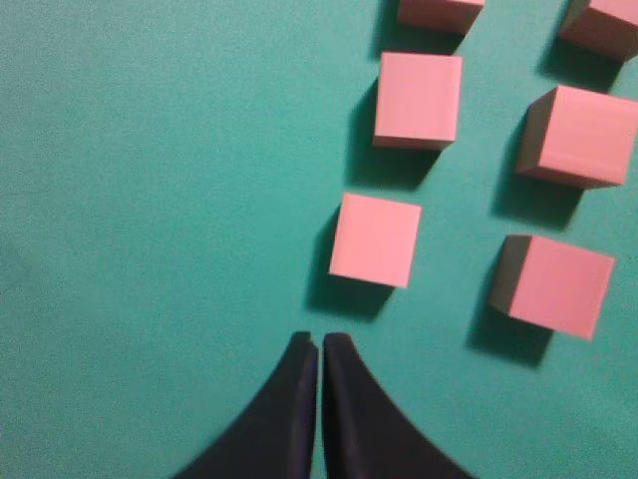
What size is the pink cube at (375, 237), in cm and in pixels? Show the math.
Real size ~ 3.1 cm
Edges: (368, 280), (382, 200)
Apparent size = sqrt((382 - 368)**2 + (280 - 200)**2) = 81 px
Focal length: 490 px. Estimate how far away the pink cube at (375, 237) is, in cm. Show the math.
Distance from the camera = focal length * real size / apparent size = 490 * 3.1 / 81 = 18.8 cm
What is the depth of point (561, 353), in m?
0.21
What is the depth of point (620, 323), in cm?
20.5
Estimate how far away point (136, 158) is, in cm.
21.6
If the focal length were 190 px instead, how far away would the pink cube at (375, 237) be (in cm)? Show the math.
Distance from the camera = focal length * real size / apparent size = 190 * 3.1 / 81 = 7.3 cm
